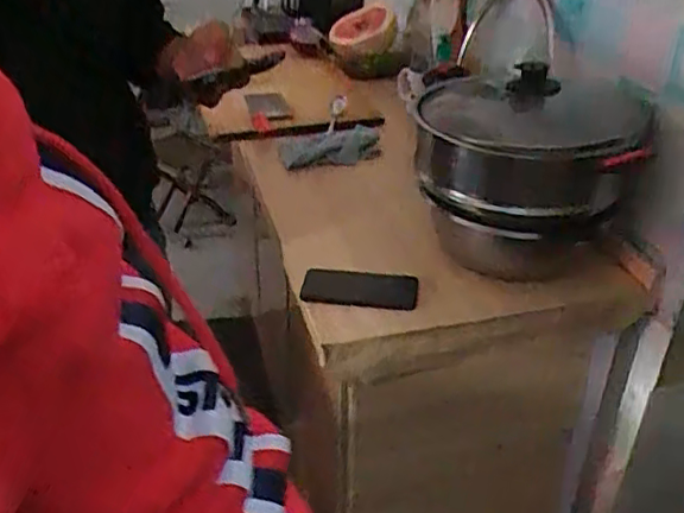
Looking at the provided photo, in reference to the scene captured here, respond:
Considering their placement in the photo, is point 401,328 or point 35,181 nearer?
point 35,181

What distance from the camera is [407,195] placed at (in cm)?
122.5

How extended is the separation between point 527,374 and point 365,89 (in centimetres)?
75.1

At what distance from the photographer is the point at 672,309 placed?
3.447ft

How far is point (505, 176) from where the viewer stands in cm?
88.3

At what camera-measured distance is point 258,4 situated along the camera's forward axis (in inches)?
79.07

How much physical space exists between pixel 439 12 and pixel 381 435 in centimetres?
80.8

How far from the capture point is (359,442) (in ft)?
3.44

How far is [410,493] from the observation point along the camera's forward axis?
3.669 ft

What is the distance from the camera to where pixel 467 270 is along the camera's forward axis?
105.3 centimetres

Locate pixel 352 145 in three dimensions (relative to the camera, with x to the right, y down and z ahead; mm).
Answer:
(18, -203, 1337)

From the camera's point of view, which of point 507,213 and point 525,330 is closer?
point 507,213

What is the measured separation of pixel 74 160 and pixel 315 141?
115.0 cm

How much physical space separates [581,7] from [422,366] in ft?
1.90

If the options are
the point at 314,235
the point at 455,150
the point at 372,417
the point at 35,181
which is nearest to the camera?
the point at 35,181

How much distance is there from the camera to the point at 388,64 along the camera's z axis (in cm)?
155.2

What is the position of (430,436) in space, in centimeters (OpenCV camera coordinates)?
(12.9, 26.2, 106.5)

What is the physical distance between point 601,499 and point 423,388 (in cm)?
40.0

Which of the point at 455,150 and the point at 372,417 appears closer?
the point at 455,150

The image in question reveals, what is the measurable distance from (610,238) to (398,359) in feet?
1.07

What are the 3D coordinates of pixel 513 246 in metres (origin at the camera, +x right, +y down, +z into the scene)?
(0.225, -0.013, 0.960)

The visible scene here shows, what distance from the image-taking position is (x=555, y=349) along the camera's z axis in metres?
1.04

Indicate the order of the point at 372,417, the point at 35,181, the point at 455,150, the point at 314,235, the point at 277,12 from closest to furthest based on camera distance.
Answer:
1. the point at 35,181
2. the point at 455,150
3. the point at 372,417
4. the point at 314,235
5. the point at 277,12
